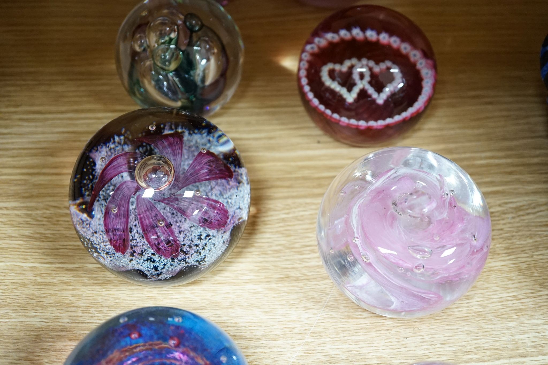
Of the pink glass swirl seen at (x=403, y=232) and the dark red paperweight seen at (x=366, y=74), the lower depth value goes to the pink glass swirl.
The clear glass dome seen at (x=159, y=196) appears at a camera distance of 35.8 cm.
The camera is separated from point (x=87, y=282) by 39.5 cm.
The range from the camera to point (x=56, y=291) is 39.2 cm.
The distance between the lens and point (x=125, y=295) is 39.2 cm.
